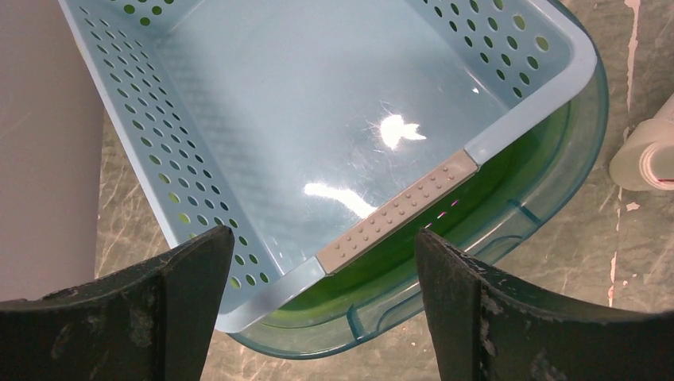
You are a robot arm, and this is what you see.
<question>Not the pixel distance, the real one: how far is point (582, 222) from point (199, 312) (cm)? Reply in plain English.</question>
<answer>Taking depth into account, point (582, 222) and point (199, 312) are 29 cm apart.</answer>
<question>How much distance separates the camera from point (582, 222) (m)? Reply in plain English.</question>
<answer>Point (582, 222) is at a depth of 0.27 m.</answer>
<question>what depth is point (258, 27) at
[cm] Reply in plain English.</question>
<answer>The depth of point (258, 27) is 29 cm.</answer>
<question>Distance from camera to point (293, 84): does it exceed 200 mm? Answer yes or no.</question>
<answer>Yes.</answer>
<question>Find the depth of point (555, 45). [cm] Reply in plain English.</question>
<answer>Point (555, 45) is at a depth of 15 cm.</answer>
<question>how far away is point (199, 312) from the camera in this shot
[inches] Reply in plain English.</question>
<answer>The z-distance from the camera to point (199, 312) is 4 in.</answer>
